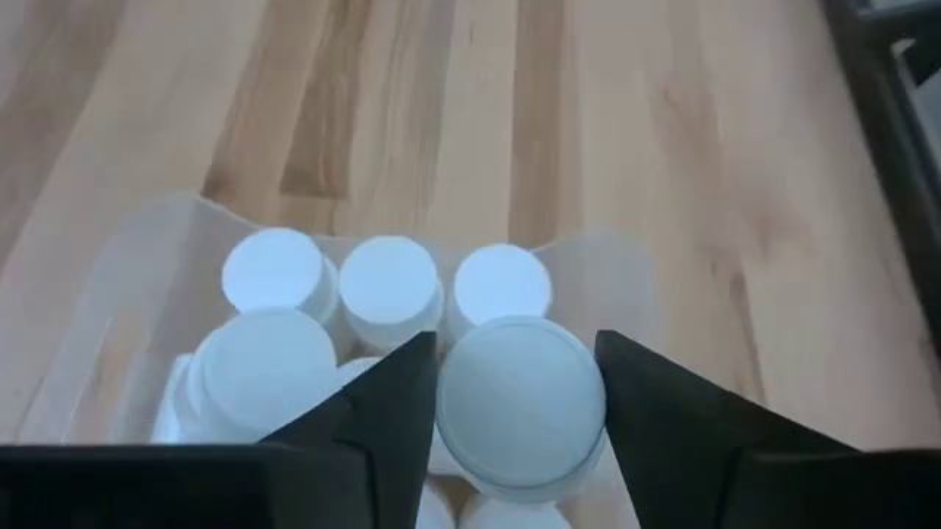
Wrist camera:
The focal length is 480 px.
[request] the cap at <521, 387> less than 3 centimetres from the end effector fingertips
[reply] yes
